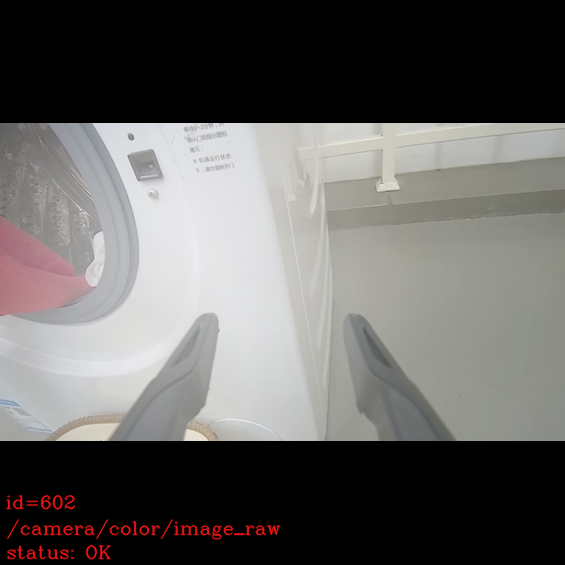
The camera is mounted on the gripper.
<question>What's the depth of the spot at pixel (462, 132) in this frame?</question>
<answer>roughly 1053 mm</answer>
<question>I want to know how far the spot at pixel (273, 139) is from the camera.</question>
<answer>roughly 243 mm</answer>
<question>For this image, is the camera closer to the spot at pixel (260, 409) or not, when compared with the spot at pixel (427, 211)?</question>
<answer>yes</answer>
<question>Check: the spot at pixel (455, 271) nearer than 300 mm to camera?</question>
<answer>no</answer>
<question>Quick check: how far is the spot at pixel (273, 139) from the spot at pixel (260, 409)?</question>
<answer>roughly 317 mm</answer>
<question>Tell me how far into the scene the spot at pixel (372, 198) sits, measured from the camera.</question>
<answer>roughly 1106 mm</answer>
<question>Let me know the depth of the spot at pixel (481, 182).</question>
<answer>roughly 1070 mm</answer>
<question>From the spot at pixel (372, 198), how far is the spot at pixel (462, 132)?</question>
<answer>roughly 346 mm</answer>
